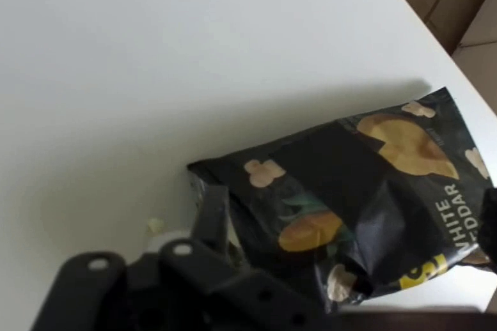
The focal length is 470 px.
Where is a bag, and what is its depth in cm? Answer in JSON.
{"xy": [355, 193], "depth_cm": 21.5}
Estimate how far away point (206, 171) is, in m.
0.23
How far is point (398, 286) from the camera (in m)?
0.20
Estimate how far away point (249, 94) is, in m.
0.25
